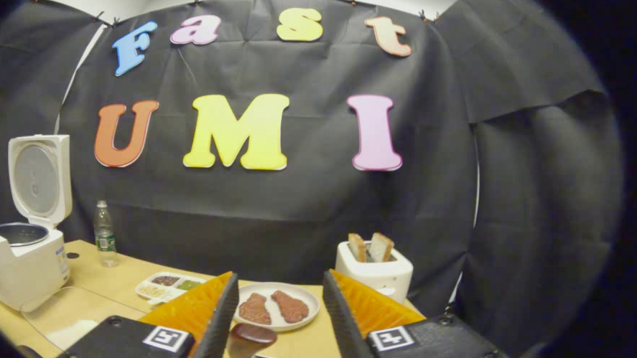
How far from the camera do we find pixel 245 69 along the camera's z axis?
745 mm

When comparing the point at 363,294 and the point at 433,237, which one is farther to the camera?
the point at 433,237

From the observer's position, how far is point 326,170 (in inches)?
28.25

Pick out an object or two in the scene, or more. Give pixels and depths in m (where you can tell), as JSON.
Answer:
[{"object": "small tray", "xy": [169, 287], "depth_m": 0.416}, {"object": "rice cooker", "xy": [19, 267]}, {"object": "water bottle", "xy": [105, 234]}, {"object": "white plate", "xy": [277, 305], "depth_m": 0.433}, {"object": "white toaster", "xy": [375, 270], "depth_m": 0.349}]

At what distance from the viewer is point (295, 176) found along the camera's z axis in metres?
0.71

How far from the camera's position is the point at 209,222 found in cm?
65.9

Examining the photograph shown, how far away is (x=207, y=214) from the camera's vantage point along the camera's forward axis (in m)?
0.66

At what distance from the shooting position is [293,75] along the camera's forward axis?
759mm

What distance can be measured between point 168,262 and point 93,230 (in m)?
0.38

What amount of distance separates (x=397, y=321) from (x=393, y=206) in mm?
693

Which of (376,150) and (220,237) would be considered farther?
(376,150)

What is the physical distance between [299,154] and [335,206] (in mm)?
215

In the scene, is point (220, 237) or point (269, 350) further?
point (220, 237)

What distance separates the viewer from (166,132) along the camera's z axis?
66.7cm

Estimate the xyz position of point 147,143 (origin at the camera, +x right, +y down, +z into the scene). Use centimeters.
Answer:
(-60.8, -15.6, 65.2)

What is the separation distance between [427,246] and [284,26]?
1146mm

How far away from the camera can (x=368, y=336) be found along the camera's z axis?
6.5cm

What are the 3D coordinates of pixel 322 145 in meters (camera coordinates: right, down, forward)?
(0.013, -0.119, 0.728)
